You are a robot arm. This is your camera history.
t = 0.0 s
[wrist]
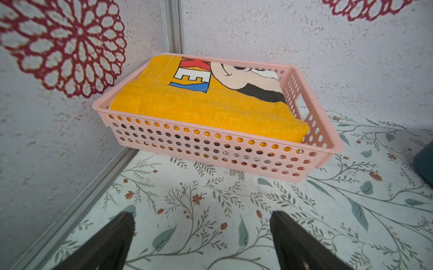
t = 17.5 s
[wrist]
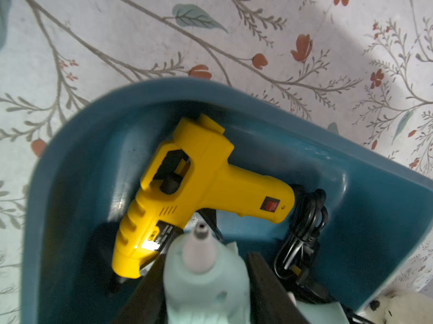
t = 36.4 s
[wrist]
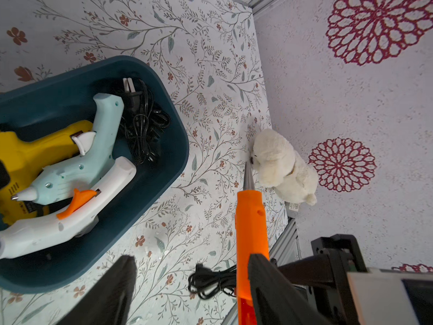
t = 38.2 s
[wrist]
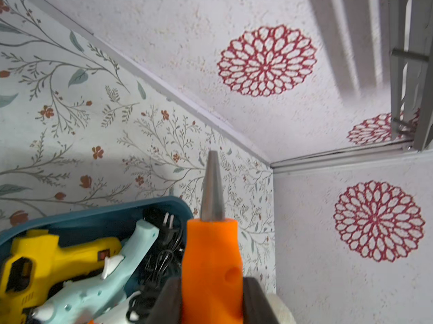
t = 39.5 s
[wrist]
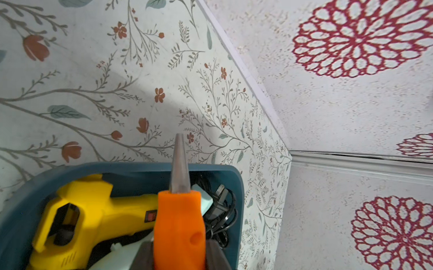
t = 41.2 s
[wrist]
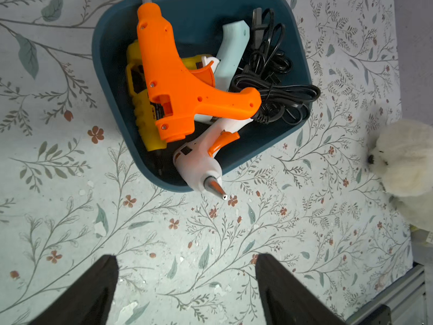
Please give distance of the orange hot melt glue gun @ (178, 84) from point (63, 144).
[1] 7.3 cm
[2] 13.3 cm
2

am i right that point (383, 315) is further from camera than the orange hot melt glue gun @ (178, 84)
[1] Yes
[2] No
1

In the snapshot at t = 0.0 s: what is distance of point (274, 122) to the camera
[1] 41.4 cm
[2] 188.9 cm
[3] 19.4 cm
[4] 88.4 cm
3

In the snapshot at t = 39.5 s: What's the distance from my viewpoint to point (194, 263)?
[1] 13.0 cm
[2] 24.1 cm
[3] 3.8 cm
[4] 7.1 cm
4

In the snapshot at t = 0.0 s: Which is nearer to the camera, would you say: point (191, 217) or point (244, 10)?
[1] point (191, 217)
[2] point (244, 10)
1

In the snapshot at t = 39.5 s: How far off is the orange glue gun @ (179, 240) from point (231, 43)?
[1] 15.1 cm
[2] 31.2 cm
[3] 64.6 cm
2

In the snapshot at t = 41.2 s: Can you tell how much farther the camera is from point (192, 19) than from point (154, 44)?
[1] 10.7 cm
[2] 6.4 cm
2

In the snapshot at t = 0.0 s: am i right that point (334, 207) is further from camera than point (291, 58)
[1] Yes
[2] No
2

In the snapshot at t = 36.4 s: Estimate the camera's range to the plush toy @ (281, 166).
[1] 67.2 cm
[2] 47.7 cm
2

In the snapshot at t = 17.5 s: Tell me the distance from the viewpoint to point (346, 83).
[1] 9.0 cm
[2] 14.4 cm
2

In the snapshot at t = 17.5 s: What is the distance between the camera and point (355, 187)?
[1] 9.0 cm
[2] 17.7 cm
2

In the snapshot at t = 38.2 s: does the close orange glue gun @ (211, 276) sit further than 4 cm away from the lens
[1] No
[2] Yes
2

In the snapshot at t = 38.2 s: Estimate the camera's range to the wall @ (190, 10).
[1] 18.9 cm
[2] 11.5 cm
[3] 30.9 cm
3

